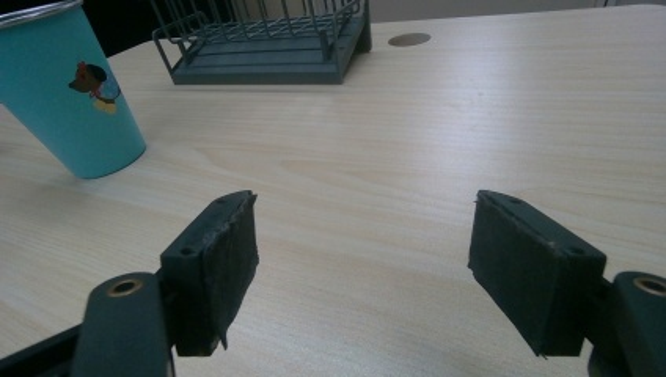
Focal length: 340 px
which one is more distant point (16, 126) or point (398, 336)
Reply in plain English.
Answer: In this photo, of point (16, 126) and point (398, 336), the more distant one is point (16, 126).
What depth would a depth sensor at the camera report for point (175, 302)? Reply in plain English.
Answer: Point (175, 302) appears at a camera distance of 6.7cm.
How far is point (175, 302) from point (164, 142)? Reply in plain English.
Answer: From point (175, 302) to point (164, 142) it is 25.5cm.
